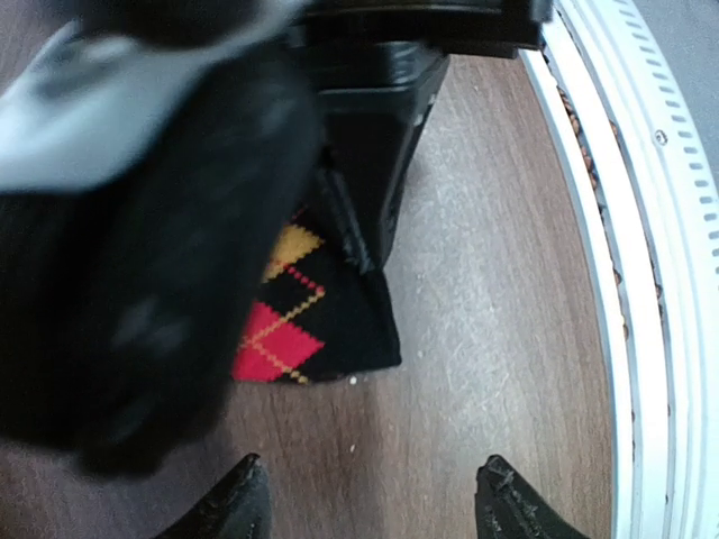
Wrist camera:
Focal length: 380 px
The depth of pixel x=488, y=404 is 0.151 m.
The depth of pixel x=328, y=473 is 0.143 m.
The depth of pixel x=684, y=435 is 0.156 m.
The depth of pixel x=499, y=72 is 0.168 m.
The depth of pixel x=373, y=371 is 0.148 m.
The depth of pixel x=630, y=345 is 0.159 m.
